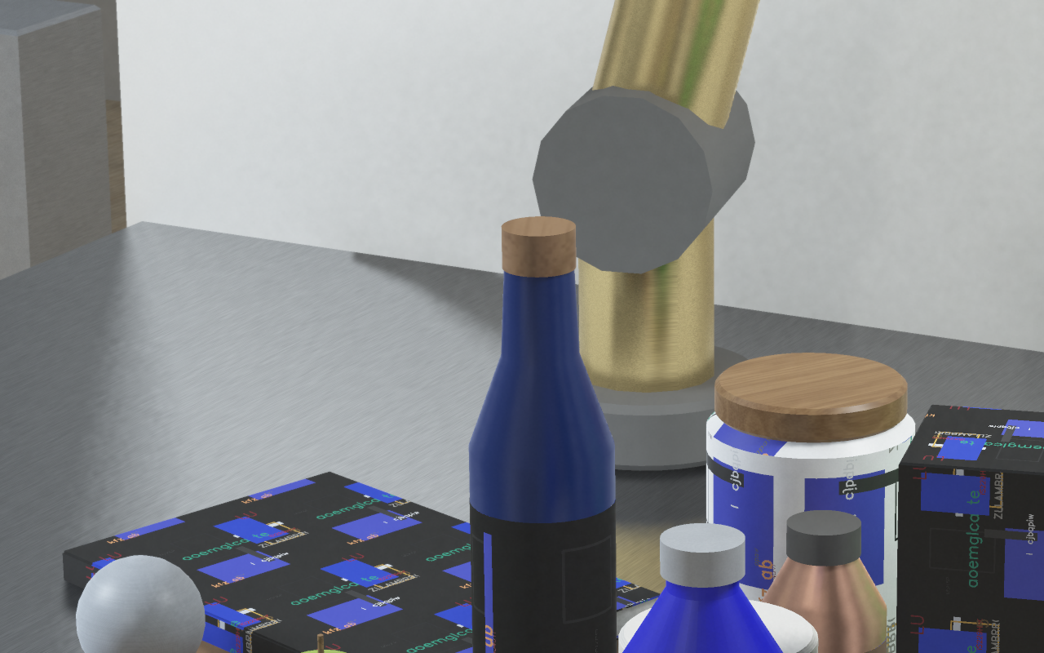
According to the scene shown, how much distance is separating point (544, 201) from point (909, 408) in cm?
24.9

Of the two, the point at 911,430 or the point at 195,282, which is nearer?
the point at 911,430

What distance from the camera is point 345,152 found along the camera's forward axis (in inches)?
92.50

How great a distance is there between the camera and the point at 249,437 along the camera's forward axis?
2029mm

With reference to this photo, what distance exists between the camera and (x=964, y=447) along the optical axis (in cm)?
137.6

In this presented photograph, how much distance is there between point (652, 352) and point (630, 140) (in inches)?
4.59

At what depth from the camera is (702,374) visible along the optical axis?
6.526 ft

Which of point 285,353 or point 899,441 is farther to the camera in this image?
point 285,353

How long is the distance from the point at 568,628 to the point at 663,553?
8.96 inches

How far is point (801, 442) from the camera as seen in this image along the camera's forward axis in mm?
1604

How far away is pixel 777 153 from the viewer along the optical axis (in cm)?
220.0

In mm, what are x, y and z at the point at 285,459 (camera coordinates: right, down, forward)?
(-123, 69, 1994)

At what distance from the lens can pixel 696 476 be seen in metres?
1.958

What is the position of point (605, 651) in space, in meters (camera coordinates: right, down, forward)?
(0.034, 0.134, 1.587)

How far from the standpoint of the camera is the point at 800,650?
144.4 centimetres

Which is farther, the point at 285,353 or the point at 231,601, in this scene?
the point at 285,353

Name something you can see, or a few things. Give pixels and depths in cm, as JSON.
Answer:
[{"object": "book", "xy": [321, 570], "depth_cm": 179.3}]

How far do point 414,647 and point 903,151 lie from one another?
581mm
